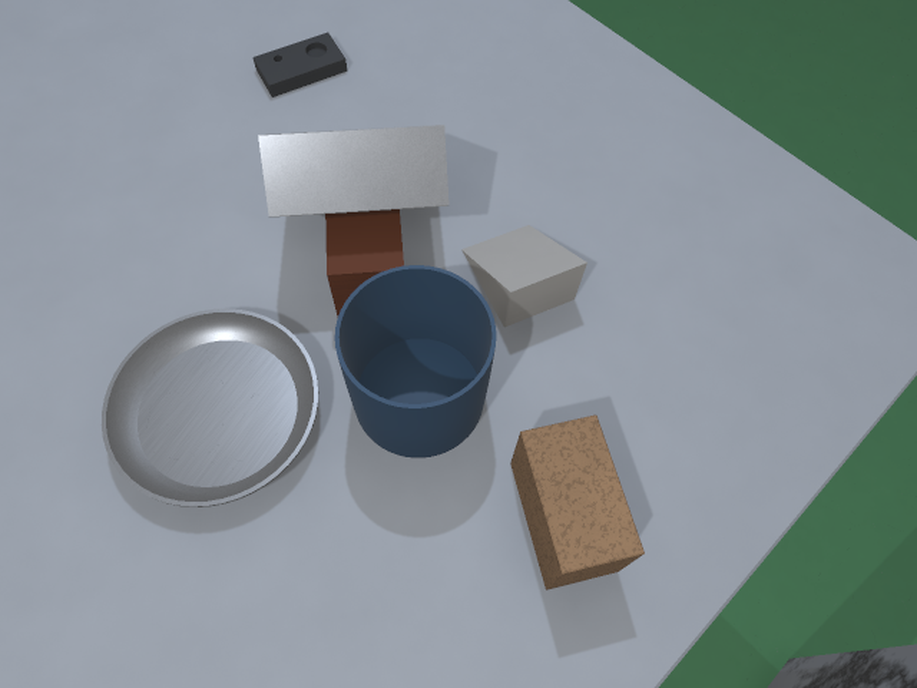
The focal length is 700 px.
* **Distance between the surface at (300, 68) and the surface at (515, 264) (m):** 0.26
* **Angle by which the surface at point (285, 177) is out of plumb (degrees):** 46
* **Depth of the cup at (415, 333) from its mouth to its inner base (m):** 0.09
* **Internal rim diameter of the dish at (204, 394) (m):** 0.12
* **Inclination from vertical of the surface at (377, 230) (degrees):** 90
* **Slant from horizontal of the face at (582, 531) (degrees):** 0
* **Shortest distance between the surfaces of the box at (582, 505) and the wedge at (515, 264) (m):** 0.09
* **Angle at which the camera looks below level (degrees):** 63
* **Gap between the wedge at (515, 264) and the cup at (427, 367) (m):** 0.03
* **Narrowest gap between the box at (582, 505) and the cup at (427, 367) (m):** 0.03
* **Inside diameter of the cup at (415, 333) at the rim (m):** 0.08
